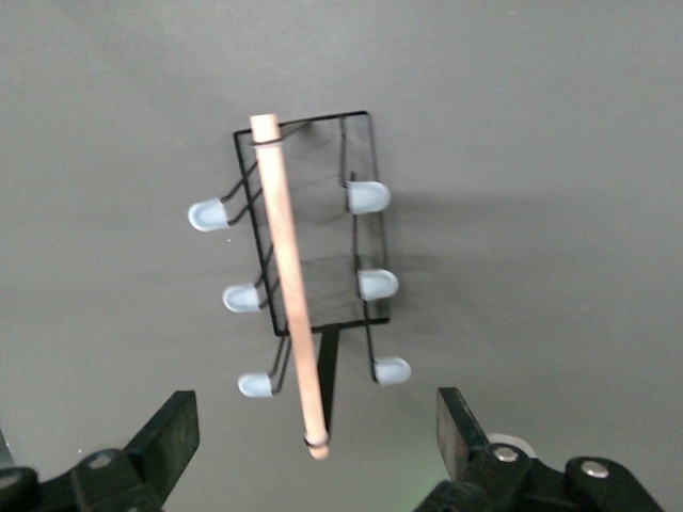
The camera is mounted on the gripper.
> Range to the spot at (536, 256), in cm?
Roughly 44 cm
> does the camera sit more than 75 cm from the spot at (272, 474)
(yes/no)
No
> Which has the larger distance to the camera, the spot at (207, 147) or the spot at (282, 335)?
The spot at (282, 335)
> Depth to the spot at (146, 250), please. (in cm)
Roughly 45 cm
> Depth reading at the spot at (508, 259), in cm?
Roughly 44 cm
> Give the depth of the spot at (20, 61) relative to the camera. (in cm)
Roughly 38 cm
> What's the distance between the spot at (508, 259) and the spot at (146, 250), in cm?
Roughly 39 cm
